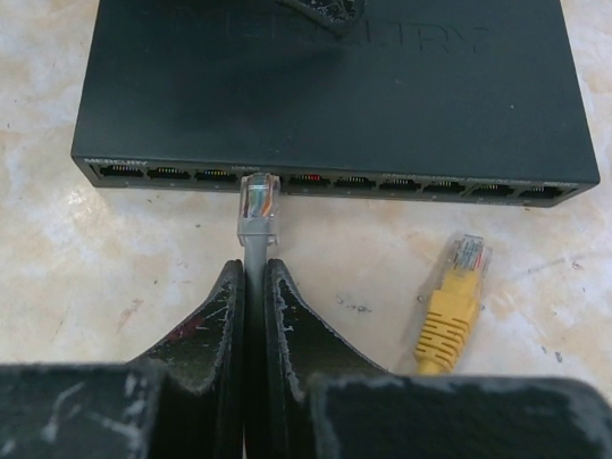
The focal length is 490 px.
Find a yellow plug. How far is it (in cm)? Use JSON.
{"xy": [451, 313], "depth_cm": 14.3}
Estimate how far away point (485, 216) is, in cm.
16.8
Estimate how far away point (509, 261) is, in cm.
16.3
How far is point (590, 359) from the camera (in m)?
0.154
